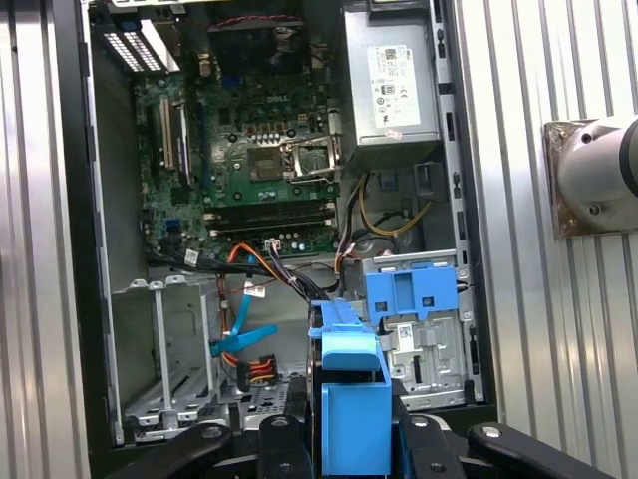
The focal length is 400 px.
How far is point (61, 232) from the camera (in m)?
0.508
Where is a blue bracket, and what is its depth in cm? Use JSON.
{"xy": [422, 289], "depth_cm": 35.3}
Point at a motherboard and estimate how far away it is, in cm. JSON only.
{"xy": [240, 152], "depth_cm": 50.4}
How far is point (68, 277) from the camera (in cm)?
50.6
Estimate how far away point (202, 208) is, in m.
0.499
